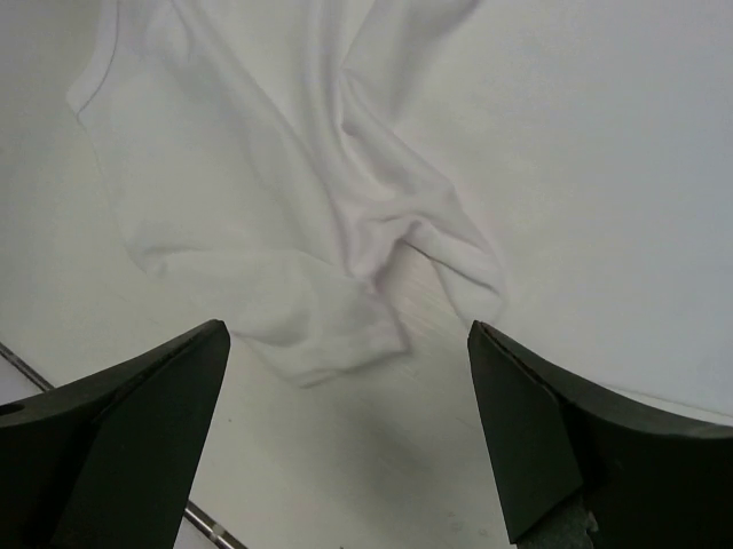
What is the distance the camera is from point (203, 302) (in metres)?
0.297

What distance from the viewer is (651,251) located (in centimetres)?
22.2

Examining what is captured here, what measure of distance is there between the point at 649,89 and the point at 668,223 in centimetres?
6.7

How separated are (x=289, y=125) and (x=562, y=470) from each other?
0.248 m

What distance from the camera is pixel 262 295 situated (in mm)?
284

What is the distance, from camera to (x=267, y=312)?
0.932 feet

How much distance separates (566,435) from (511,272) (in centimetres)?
17.2

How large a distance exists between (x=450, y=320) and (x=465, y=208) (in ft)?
0.206

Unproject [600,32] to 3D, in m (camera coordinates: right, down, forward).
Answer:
(0.118, -0.126, 0.224)

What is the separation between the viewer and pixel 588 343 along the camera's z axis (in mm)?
232

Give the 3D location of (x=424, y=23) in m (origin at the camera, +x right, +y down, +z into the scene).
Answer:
(0.032, -0.144, 0.249)

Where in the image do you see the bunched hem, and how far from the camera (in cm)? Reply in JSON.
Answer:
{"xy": [332, 326], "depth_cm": 27.2}

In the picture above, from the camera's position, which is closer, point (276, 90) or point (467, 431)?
point (467, 431)

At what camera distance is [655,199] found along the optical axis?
220 millimetres

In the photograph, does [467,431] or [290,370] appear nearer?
[467,431]

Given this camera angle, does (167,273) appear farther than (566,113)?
Yes

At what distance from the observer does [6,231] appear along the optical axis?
1.132ft

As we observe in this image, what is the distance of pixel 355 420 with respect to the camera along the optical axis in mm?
271
